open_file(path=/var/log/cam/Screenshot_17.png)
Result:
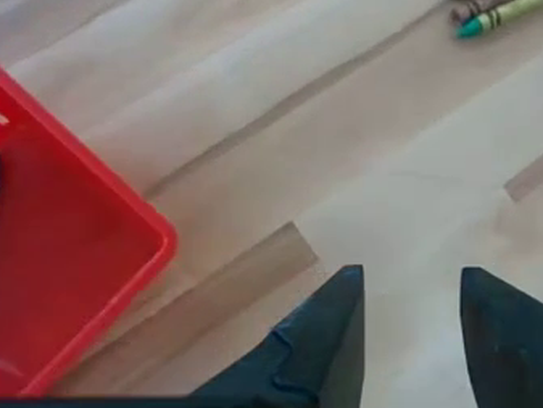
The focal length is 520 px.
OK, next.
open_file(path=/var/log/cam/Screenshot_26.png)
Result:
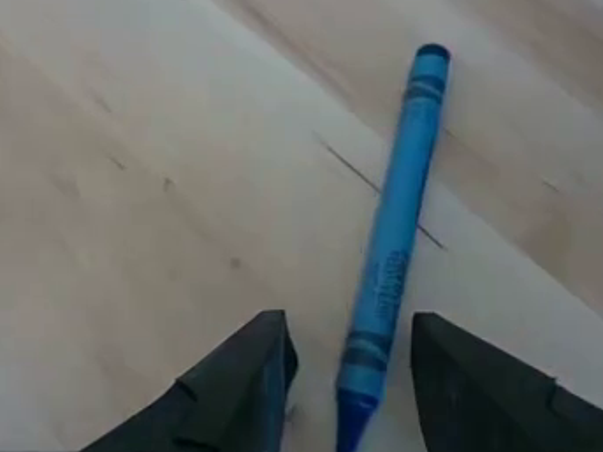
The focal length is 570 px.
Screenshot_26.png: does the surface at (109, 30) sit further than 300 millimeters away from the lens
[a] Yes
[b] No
b
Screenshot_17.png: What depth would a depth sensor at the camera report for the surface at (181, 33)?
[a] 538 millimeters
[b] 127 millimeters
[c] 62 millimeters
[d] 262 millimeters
d
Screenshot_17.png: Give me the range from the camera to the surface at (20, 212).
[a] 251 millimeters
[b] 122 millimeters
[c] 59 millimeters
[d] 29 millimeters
a
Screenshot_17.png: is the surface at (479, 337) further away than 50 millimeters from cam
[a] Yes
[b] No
a
